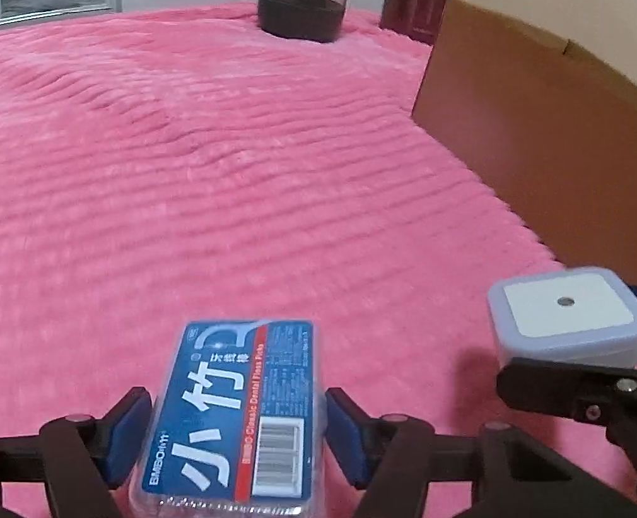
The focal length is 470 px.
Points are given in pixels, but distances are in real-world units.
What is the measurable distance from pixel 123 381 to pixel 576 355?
180 mm

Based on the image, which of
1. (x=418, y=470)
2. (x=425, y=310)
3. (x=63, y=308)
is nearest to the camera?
(x=418, y=470)

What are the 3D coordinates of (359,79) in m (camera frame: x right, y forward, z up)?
(0.049, 0.484, 0.193)

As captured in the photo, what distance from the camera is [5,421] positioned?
15.3cm

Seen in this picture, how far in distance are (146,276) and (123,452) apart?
0.148 m

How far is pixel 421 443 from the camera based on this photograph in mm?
89

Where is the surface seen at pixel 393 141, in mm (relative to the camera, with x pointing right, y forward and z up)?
(64, 385, 98)

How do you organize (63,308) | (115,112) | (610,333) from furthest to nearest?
(115,112)
(63,308)
(610,333)

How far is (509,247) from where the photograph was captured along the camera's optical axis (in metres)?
0.310

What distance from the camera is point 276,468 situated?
0.357 feet

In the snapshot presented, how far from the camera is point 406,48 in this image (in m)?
0.648

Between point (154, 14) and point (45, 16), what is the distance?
0.174m

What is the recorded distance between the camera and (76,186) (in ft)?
0.893

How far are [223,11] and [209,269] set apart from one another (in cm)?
54.7

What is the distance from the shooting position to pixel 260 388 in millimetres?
135

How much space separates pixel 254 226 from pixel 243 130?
0.377 feet

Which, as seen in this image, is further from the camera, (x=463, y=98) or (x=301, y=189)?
(x=463, y=98)

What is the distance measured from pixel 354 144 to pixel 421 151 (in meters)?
0.059

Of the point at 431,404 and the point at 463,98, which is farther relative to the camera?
the point at 463,98

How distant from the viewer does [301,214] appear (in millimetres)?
292

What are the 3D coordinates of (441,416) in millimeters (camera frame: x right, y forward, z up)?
(59, 206, -71)

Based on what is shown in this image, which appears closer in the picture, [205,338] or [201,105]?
[205,338]

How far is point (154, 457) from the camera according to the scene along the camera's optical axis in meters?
0.109
